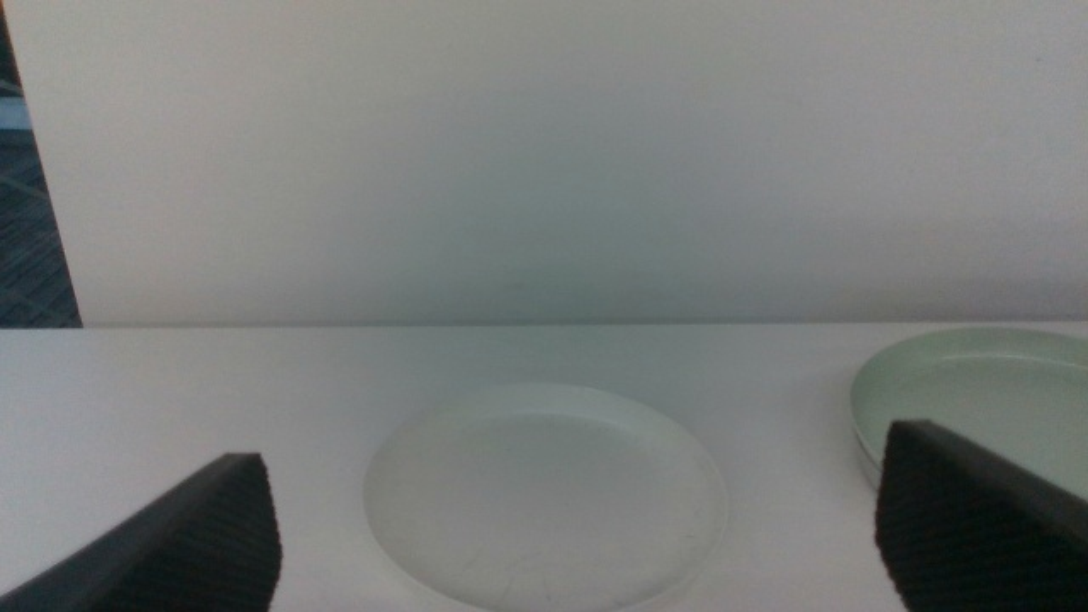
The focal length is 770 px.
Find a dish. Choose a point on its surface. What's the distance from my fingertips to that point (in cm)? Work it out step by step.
Where the fingertips would meet: pixel (576, 494), depth ≈ 11.9 cm
Dish: pixel (546, 492), depth ≈ 41.1 cm
Forward = object depth - fingertip depth = 41.1 - 11.9 = 29.2 cm
Right of the fingertips ≈ -0.7 cm
Down from the fingertips ≈ 6.9 cm
Total distance = √(forward² + right² + down²) = √(29.2² + (-0.7)² + 6.9²) = 30.0 cm
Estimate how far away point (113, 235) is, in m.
0.59
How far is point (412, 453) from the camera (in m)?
0.43
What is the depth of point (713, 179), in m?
0.62
